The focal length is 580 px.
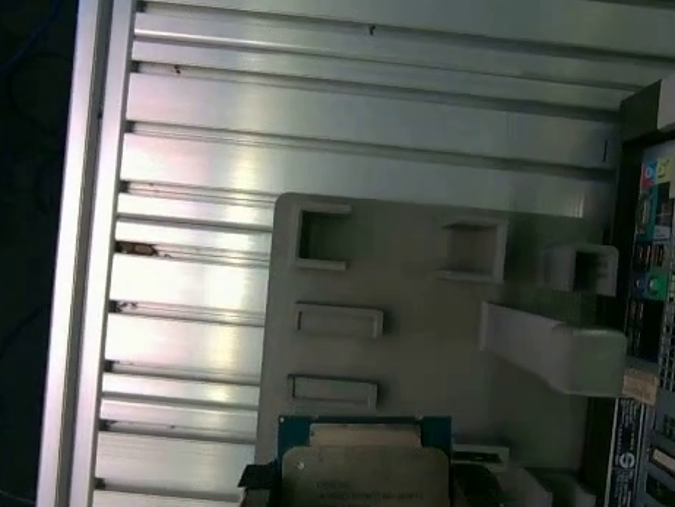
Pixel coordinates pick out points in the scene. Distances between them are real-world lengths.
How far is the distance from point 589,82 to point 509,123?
6.2 cm

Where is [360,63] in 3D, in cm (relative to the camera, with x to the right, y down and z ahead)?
(1.5, -12.5, 38.3)

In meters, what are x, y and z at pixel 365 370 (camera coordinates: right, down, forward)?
(0.019, 0.076, 0.376)

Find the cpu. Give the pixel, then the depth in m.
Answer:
(363,497), 0.140 m

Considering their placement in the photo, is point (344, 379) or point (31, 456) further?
point (31, 456)

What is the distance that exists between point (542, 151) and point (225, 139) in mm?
211

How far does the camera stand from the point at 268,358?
37.3 centimetres

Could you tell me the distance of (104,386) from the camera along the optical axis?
37.8 cm

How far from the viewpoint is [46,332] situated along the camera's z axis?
3.828ft

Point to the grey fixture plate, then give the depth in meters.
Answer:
[417,332], 0.378 meters

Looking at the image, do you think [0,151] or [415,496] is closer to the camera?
[415,496]

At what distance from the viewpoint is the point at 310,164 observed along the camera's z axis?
38.1cm

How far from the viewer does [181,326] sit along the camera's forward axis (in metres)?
0.379

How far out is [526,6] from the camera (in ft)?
1.265

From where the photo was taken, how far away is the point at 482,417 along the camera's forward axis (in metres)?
0.380

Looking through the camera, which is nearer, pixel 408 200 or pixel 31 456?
pixel 408 200

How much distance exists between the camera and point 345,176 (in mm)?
382

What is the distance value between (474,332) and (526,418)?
0.068 meters

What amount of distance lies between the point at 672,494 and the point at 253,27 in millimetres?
385
